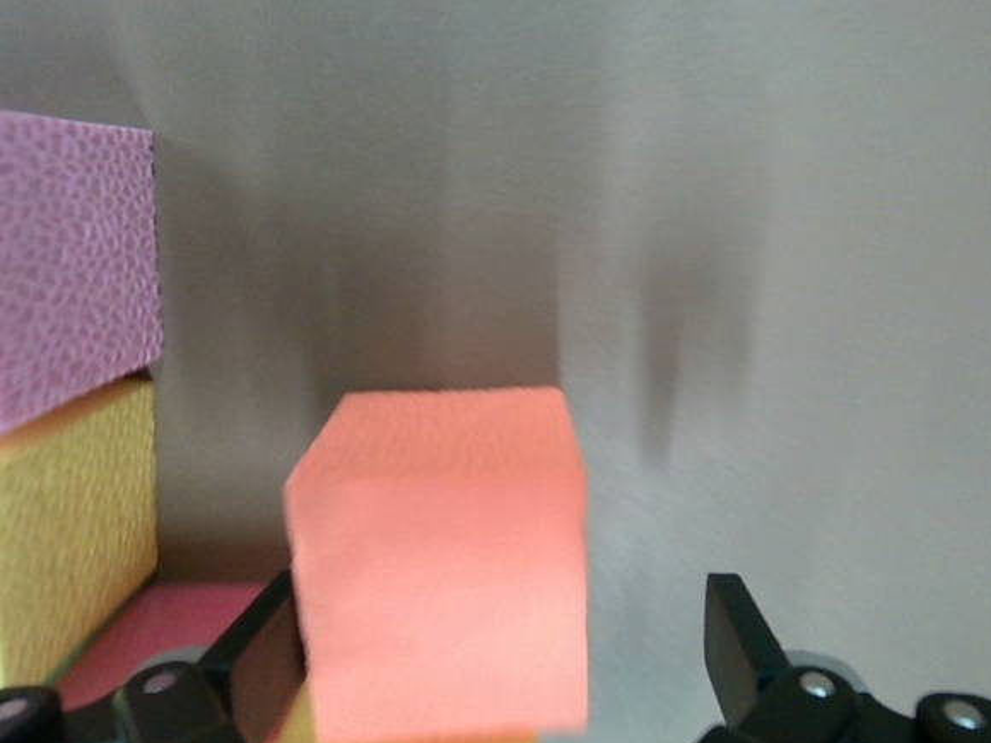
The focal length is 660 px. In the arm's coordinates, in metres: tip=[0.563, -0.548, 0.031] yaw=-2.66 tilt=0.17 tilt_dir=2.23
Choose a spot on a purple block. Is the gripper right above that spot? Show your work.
Purple block: at (81, 323)
Spot straight below the gripper: (510, 611)
Offset right in the picture ~ -0.094 m
Offset up in the picture ~ 0.074 m
Picture right, in the arm's axes = (cos(yaw), sin(yaw)) = (cos(-2.66), sin(-2.66)) = (-0.886, -0.463)
Picture up, in the arm's axes = (-sin(yaw), cos(yaw)) = (0.463, -0.886)
Move = offset right * picture right + offset up * picture up = -0.094 * (-0.886, -0.463) + 0.074 * (0.463, -0.886) = (0.118, -0.022) m
Goal = tip + move = (0.563, -0.548) + (0.118, -0.022) = (0.681, -0.570) m
Distance to move = sqrt(0.118**2 + (-0.022)**2) = 0.120 m
Lined up (within 0.02 m)? 0.120 >= 0.02, so no
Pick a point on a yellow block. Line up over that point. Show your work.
Yellow block: at (77, 465)
Spot straight below the gripper: (510, 611)
Offset right in the picture ~ -0.102 m
Offset up in the picture ~ 0.041 m
Picture right, in the arm's axes = (cos(yaw), sin(yaw)) = (cos(-2.66), sin(-2.66)) = (-0.886, -0.463)
Picture up, in the arm's axes = (-sin(yaw), cos(yaw)) = (0.463, -0.886)
Move = offset right * picture right + offset up * picture up = -0.102 * (-0.886, -0.463) + 0.041 * (0.463, -0.886) = (0.109, 0.011) m
Goal = tip + move = (0.563, -0.548) + (0.109, 0.011) = (0.672, -0.537) m
Distance to move = sqrt(0.109**2 + 0.011**2) = 0.110 m
Lined up already (within 0.02 m)? 0.110 >= 0.02, so no
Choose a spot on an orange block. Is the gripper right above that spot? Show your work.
Orange block: at (434, 506)
Spot straight below the gripper: (510, 611)
Offset right in the picture ~ -0.012 m
Offset up in the picture ~ 0.044 m
Picture right, in the arm's axes = (cos(yaw), sin(yaw)) = (cos(-2.66), sin(-2.66)) = (-0.886, -0.463)
Picture up, in the arm's axes = (-sin(yaw), cos(yaw)) = (0.463, -0.886)
Move = offset right * picture right + offset up * picture up = -0.012 * (-0.886, -0.463) + 0.044 * (0.463, -0.886) = (0.031, -0.033) m
Goal = tip + move = (0.563, -0.548) + (0.031, -0.033) = (0.594, -0.581) m
Distance to move = sqrt(0.031**2 + (-0.033)**2) = 0.045 m
Lined up (within 0.02 m)? 0.045 >= 0.02, so no
